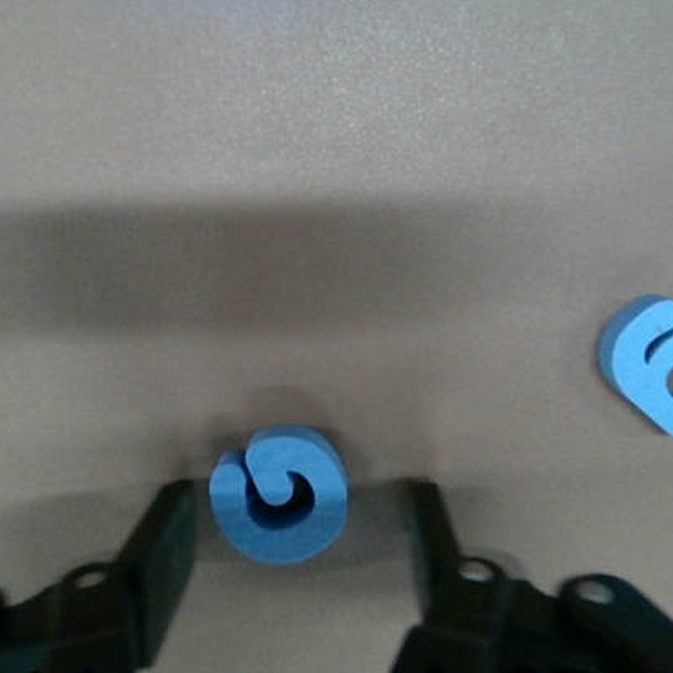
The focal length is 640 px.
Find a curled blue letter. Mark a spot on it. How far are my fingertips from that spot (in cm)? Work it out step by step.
Where the fingertips would meet: pixel (300, 512), depth ~ 16.4 cm
Curled blue letter: pixel (278, 492), depth ~ 14.8 cm
Ahead = object depth - fingertip depth = 14.8 - 16.4 = -1.6 cm
Right of the fingertips ~ -0.4 cm
Down from the fingertips ~ -1.0 cm
Distance = sqrt(ahead**2 + right**2 + down**2) = sqrt((-1.6)**2 + (-0.4)**2 + (-1.0)**2) = 1.9 cm
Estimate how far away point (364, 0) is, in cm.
13.7
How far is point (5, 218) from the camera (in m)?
0.142
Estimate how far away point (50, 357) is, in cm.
14.8
